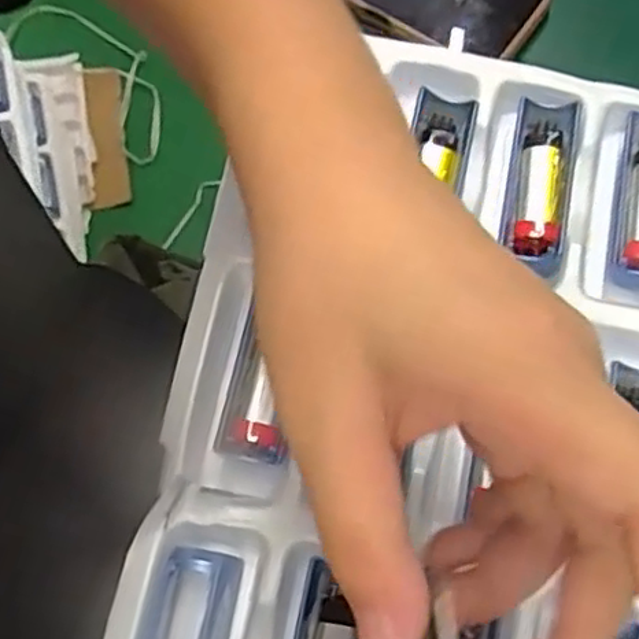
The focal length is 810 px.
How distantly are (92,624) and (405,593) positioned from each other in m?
0.230

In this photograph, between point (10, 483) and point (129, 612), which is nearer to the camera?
point (129, 612)

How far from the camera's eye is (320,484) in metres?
0.187

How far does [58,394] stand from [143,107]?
113.0 cm

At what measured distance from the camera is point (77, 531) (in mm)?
369

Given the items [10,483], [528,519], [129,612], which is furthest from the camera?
[10,483]

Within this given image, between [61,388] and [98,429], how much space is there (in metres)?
0.024

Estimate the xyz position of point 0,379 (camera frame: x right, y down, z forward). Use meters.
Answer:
(-0.140, 0.028, 0.367)

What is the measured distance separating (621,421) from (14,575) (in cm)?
29.5

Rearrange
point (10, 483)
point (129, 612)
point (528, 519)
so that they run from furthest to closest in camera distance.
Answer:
1. point (10, 483)
2. point (129, 612)
3. point (528, 519)

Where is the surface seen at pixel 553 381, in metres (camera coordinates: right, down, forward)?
(0.049, 0.013, 0.166)

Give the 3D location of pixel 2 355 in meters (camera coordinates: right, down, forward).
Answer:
(-0.138, 0.017, 0.366)

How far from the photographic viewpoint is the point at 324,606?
298 millimetres

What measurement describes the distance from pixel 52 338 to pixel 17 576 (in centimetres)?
10.7

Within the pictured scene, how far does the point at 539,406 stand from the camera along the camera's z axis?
164 mm

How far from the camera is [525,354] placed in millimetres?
170

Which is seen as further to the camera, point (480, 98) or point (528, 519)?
point (480, 98)

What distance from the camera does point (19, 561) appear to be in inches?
14.24

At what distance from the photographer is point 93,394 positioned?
37.3 centimetres

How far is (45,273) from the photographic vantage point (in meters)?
0.360

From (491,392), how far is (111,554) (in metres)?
0.256

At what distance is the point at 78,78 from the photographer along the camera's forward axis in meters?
1.401
